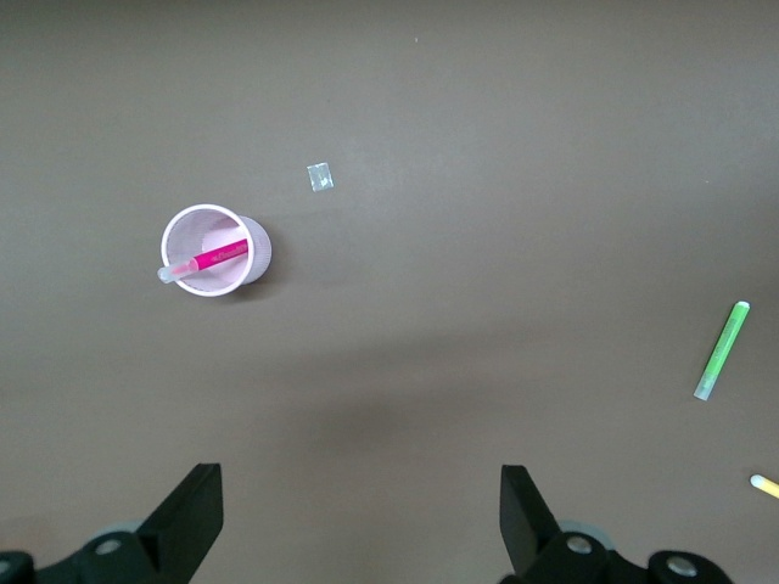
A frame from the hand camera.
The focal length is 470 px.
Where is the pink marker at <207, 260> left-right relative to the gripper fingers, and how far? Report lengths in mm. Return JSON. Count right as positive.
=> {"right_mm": -180}
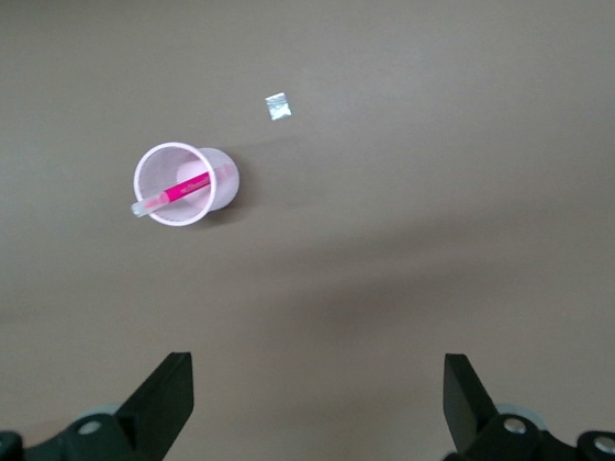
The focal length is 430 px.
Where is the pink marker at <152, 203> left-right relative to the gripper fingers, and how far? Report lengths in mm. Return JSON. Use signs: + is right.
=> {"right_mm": -200}
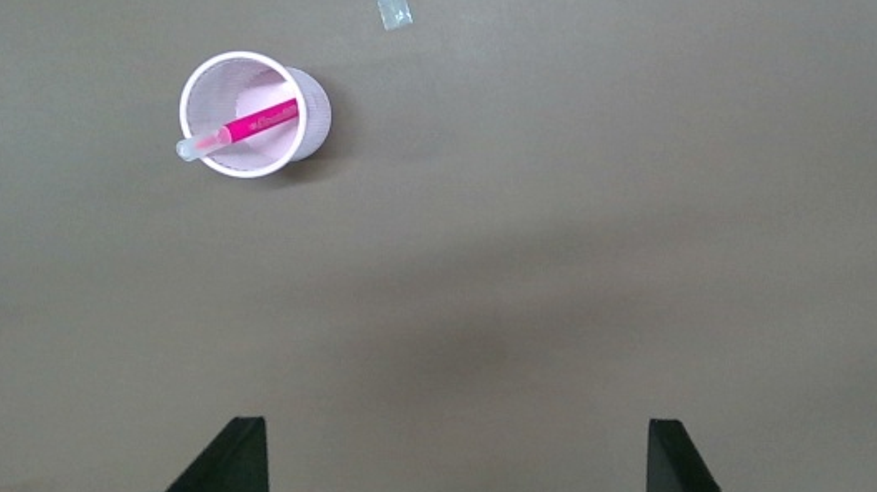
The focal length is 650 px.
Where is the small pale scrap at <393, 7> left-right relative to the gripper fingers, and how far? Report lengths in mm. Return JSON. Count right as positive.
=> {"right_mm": -81}
